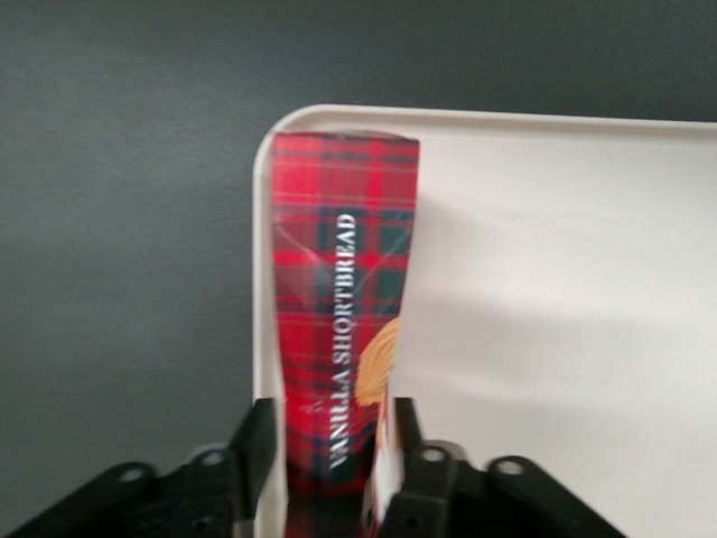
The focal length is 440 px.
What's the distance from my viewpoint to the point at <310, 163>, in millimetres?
The point at <310, 163> appears at a camera distance of 130mm.
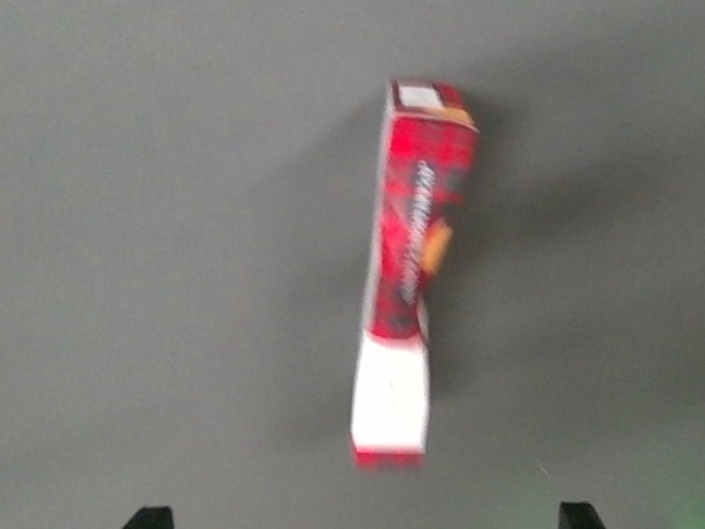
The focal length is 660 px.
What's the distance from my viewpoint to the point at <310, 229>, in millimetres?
The point at <310, 229> appears at a camera distance of 436mm.
